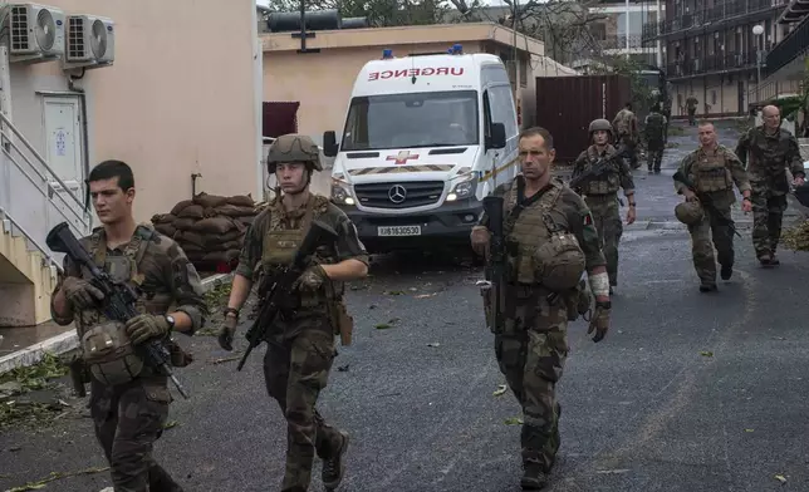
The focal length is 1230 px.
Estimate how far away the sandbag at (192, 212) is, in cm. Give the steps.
Edges: (178, 213), (204, 216)
Physical size ≈ 34.9 cm
Size in pixels = √((204 - 178)² + (216 - 213)²) = 26 px
Distance from the camera = focal length × physical size / size in pixels = 1230 × 34.9 / 26 = 1651.0 cm
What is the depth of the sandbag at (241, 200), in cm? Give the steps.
Edges: (227, 198), (254, 201)
Physical size ≈ 37.6 cm
Size in pixels = √((254 - 227)² + (201 - 198)²) = 27 px
Distance from the camera = focal length × physical size / size in pixels = 1230 × 37.6 / 27 = 1712.9 cm
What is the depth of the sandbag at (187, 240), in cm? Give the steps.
Edges: (176, 236), (204, 243)
Physical size ≈ 37.3 cm
Size in pixels = √((204 - 176)² + (243 - 236)²) = 29 px
Distance from the camera = focal length × physical size / size in pixels = 1230 × 37.3 / 29 = 1582.0 cm
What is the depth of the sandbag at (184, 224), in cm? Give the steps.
Edges: (173, 223), (194, 224)
Physical size ≈ 28.0 cm
Size in pixels = √((194 - 173)² + (224 - 223)²) = 21 px
Distance from the camera = focal length × physical size / size in pixels = 1230 × 28.0 / 21 = 1640.0 cm
